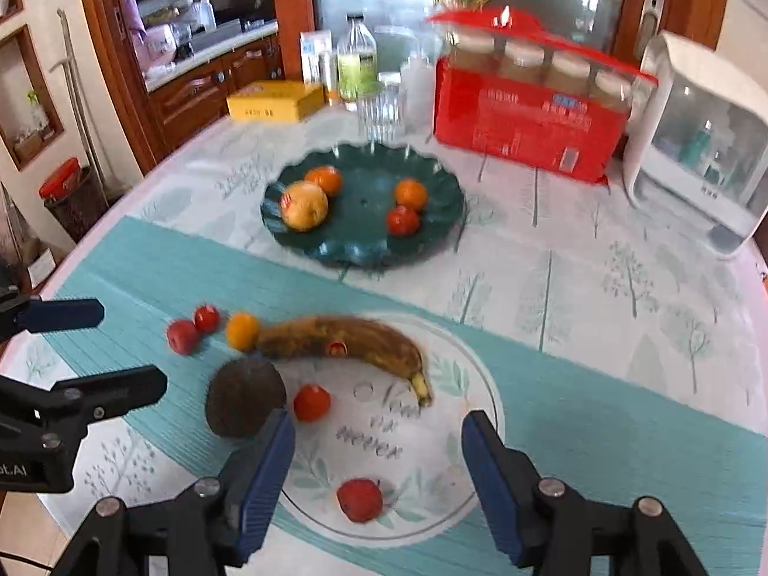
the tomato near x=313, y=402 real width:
29 millimeters
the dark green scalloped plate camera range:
391 millimeters
